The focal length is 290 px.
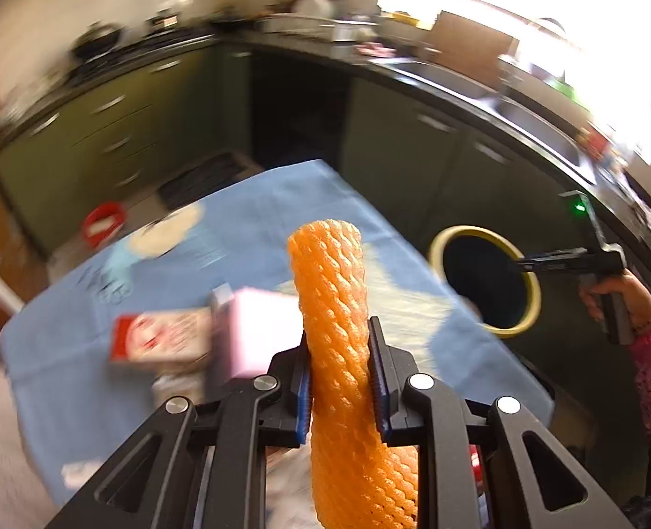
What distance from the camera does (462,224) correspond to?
2.800 feet

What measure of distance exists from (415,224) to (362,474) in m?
1.00

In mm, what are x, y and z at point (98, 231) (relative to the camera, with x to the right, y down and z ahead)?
(-1072, -147, 1038)

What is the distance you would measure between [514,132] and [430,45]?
2.261 feet

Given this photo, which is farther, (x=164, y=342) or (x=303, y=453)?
(x=164, y=342)

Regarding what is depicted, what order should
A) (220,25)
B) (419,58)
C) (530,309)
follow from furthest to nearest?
1. (220,25)
2. (419,58)
3. (530,309)

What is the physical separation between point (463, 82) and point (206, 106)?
4.202ft

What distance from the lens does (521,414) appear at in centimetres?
5.3

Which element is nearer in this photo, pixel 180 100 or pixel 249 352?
pixel 249 352

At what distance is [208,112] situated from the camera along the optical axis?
4.428ft

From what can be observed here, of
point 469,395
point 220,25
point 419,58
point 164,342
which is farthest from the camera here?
point 220,25

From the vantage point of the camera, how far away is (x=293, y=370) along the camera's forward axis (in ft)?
0.28

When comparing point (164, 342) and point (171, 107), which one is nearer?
point (164, 342)

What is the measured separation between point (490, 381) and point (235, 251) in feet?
1.17

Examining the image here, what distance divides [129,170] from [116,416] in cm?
140.5

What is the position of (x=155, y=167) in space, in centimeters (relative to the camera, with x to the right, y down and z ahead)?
(-93.1, -51.9, 131.4)

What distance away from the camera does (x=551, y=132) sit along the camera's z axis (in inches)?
28.65

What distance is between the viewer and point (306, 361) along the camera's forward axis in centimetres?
9.1

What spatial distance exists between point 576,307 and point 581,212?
27.08 inches

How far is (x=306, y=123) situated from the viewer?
1066mm

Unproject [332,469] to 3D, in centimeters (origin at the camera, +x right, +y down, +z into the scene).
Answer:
(0.2, 6.7, 7.7)

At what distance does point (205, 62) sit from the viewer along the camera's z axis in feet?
3.63

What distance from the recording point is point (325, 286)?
0.10 metres
